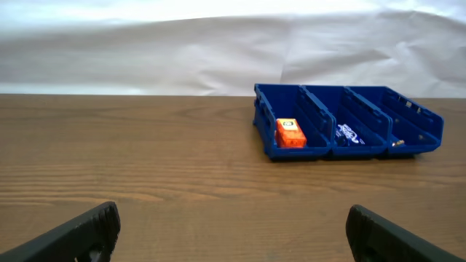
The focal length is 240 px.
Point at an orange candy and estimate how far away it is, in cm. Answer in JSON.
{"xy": [289, 132], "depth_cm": 39.8}
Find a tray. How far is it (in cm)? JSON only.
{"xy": [348, 152], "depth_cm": 39.5}
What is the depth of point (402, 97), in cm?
46.3
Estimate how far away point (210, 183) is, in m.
0.352
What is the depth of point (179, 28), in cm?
52.9
